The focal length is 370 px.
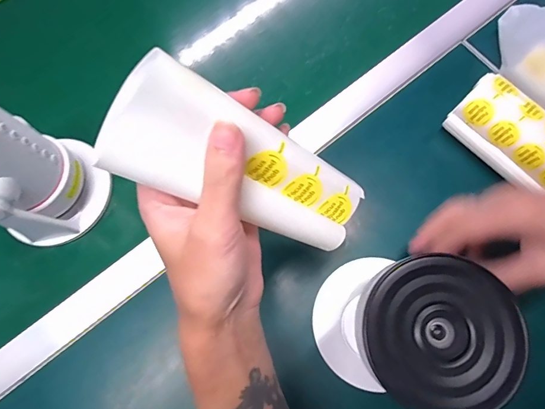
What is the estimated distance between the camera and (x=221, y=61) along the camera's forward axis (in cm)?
46.9

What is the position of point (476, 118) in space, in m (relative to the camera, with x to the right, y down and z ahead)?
(0.207, -0.087, 0.377)

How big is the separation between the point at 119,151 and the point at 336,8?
1.356ft

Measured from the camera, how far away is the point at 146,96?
0.562ft

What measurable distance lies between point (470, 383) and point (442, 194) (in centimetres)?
24.1

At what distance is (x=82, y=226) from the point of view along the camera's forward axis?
41.2cm

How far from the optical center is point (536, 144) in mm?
355

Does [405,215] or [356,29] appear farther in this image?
[356,29]

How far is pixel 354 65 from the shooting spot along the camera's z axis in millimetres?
453

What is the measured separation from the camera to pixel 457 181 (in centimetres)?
39.7

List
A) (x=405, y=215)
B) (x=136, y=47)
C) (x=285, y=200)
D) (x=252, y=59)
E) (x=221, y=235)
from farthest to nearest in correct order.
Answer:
1. (x=136, y=47)
2. (x=252, y=59)
3. (x=405, y=215)
4. (x=285, y=200)
5. (x=221, y=235)

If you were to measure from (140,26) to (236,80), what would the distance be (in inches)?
30.09

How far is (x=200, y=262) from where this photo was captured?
195 mm

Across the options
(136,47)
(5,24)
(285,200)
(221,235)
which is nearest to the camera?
(221,235)

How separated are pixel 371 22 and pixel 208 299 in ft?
1.38

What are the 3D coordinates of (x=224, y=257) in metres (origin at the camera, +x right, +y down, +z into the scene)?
(-0.025, 0.027, 0.193)

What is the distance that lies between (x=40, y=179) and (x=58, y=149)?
0.04 meters

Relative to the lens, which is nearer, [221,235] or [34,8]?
[221,235]

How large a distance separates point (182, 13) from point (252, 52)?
2.508 feet

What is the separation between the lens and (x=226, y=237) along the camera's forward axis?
192mm

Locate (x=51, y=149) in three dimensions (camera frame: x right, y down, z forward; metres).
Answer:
(-0.209, -0.052, 0.358)

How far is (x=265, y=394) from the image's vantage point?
24.7cm

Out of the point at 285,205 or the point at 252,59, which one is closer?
the point at 285,205
